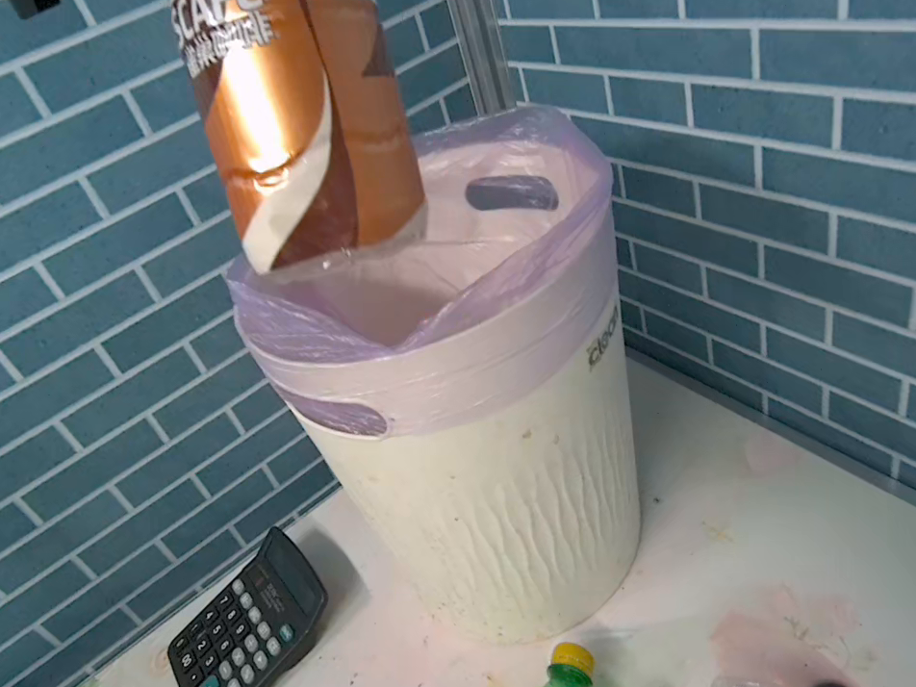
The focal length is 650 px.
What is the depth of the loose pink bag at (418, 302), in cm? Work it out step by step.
Physical size: about 23.2 cm
Opposite edges: (285, 395), (610, 170)
Size in pixels = sqrt((610 - 285)^2 + (395 - 170)^2) = 395 px
Depth = focal length * physical size / size in pixels = 650 * 23.2 / 395 = 38.2 cm
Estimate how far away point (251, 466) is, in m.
0.723
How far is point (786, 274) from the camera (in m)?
0.545
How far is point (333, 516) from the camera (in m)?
0.703
